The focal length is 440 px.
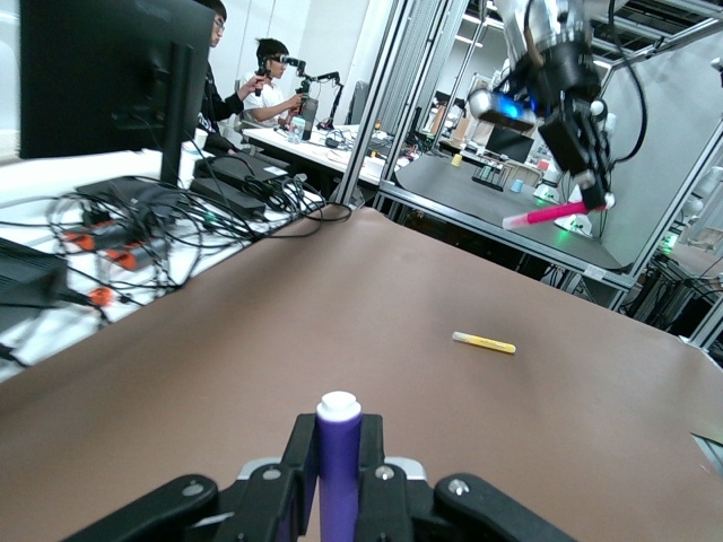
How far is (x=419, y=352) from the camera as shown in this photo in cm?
72.8

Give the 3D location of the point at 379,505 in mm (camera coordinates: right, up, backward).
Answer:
(3, -53, -101)

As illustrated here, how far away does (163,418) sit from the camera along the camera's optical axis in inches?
18.06

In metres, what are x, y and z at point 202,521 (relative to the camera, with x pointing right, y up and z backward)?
(-0.040, -0.060, -0.106)

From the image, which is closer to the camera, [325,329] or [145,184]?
[325,329]

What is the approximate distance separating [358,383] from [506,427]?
8.76 inches

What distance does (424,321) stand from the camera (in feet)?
2.722

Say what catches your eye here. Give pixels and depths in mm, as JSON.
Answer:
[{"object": "yellow pen", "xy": [484, 341], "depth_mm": 816}, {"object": "dark purple pen", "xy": [339, 446], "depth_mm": 146}]

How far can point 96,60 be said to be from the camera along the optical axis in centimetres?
79.3

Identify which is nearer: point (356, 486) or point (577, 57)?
point (356, 486)

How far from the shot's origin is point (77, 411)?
1.425 ft

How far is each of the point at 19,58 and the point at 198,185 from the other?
1.466 feet

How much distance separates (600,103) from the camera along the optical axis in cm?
47.2

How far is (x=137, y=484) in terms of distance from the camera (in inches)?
15.28

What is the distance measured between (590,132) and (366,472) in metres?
0.463

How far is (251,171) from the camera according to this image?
1279mm

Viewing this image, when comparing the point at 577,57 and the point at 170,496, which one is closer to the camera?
the point at 170,496

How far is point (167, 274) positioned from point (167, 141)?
47.6cm
